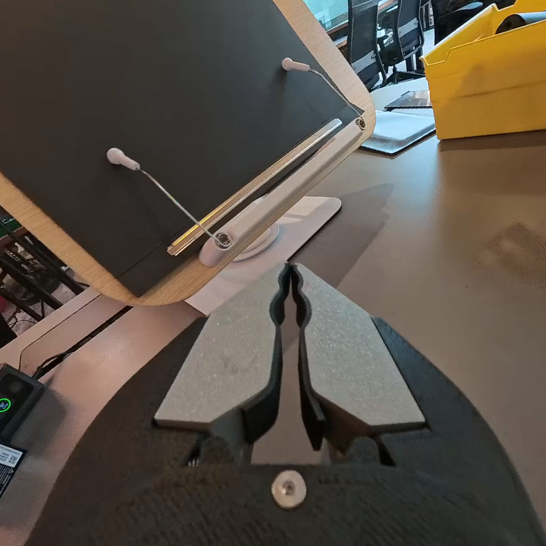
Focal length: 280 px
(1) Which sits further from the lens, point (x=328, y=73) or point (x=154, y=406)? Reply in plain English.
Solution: Farther: point (x=328, y=73)
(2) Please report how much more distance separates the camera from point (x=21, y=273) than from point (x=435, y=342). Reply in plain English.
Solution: Looks like 188.7cm.
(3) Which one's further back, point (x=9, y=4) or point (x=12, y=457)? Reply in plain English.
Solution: Point (x=12, y=457) is the more distant one.
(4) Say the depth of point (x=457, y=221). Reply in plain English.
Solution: 25.5cm or so.
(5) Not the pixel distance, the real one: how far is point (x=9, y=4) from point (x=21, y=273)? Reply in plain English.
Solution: My estimate is 240.7cm.
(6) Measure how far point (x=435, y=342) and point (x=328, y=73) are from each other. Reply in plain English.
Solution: About 28.9cm, straight-line.
